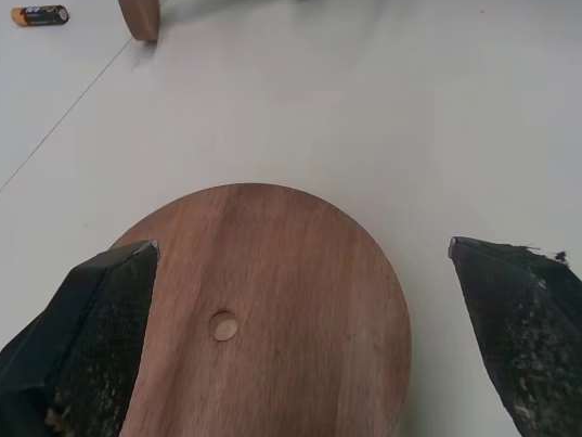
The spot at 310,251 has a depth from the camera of 179 millimeters.
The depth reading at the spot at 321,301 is 166 millimeters.
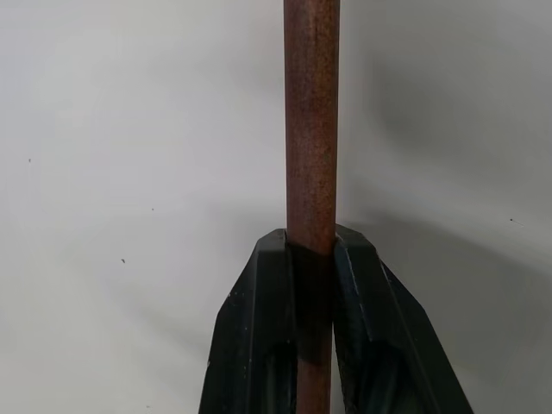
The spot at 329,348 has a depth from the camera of 84 millimeters.
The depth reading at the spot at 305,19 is 69 millimeters.
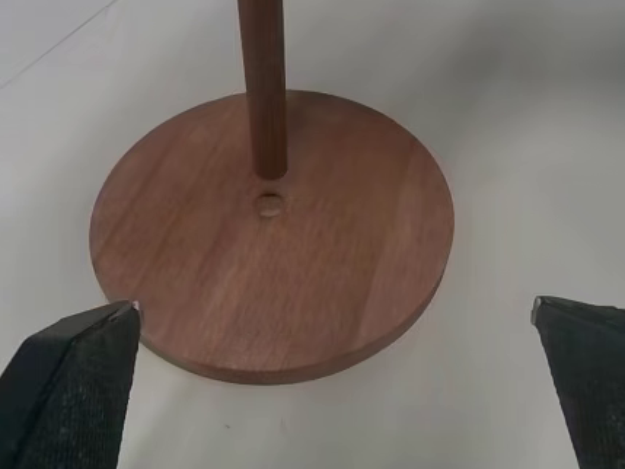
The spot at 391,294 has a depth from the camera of 200 millimeters.
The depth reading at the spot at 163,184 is 234 millimeters.
